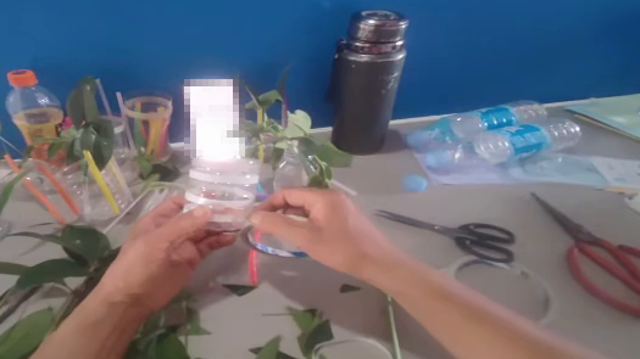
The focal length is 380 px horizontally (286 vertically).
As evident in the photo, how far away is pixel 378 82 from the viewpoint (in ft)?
1.681

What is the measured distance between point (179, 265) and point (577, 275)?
392 millimetres

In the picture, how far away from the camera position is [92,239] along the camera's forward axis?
0.421 meters

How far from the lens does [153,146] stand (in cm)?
52.0

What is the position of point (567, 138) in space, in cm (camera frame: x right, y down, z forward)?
(34.3, -8.6, 62.0)

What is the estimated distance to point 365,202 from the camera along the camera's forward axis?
1.722 feet

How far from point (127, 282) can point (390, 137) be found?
50.3 centimetres

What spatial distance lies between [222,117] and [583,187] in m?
0.498

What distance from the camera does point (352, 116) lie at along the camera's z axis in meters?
0.576

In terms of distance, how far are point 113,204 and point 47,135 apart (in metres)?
0.163

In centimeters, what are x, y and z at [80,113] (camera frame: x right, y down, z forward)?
(-26.0, -9.5, 37.0)

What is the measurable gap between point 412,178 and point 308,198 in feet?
0.897

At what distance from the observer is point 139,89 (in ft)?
1.536

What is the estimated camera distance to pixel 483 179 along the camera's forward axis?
1.922 feet

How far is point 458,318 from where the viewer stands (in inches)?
12.37

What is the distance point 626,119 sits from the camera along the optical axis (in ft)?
2.463

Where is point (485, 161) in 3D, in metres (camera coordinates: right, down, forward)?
(0.235, -0.042, 0.621)
